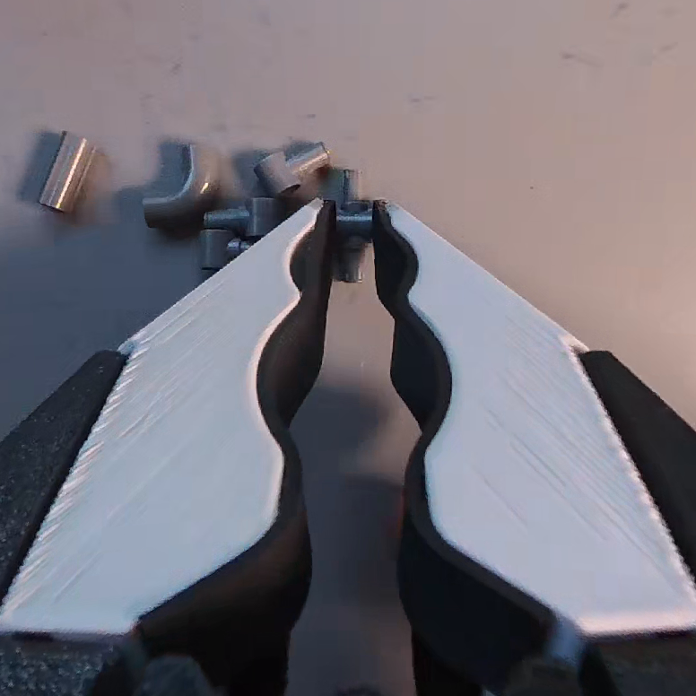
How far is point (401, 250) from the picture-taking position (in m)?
0.12

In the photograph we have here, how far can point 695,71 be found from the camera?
154 mm

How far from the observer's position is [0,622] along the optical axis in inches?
2.64

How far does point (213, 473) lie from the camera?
80 millimetres

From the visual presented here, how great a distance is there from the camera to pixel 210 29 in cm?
15.4

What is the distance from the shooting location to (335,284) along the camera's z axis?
0.15 meters

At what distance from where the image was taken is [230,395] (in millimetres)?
89

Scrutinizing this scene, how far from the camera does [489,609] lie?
0.232 feet
